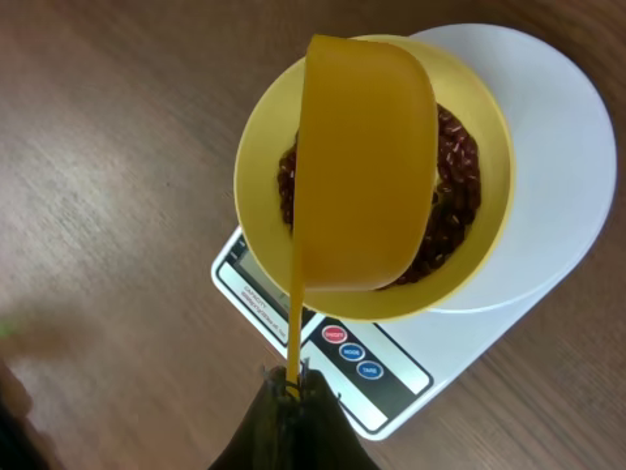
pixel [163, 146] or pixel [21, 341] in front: pixel [163, 146]
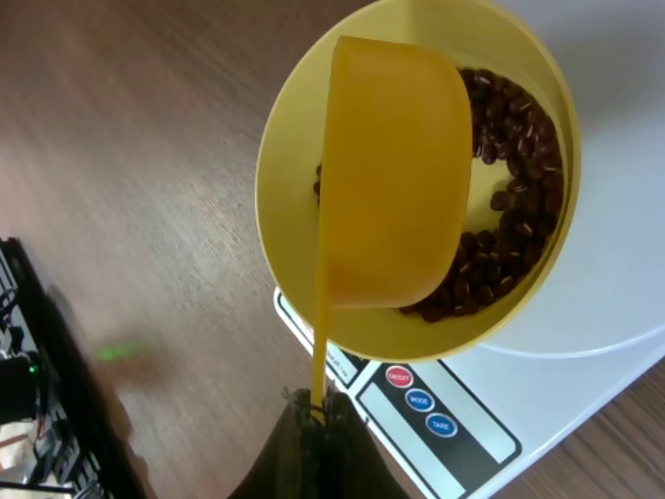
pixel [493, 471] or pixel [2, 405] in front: pixel [493, 471]
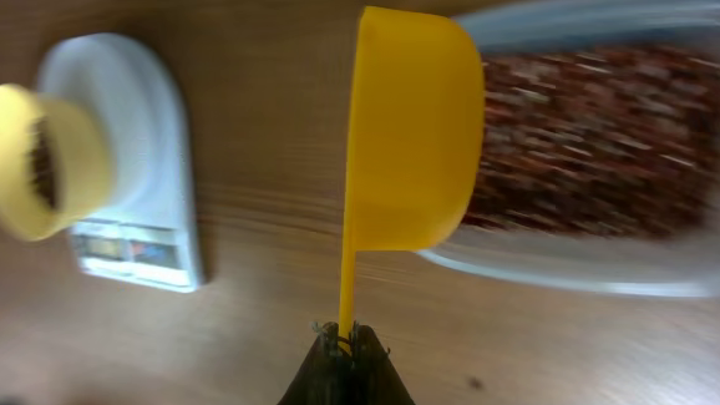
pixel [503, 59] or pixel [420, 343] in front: pixel [503, 59]
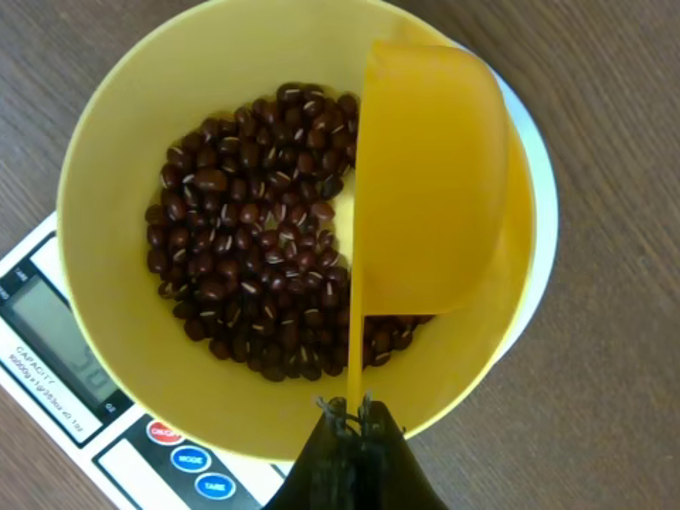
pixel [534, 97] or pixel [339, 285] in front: pixel [339, 285]
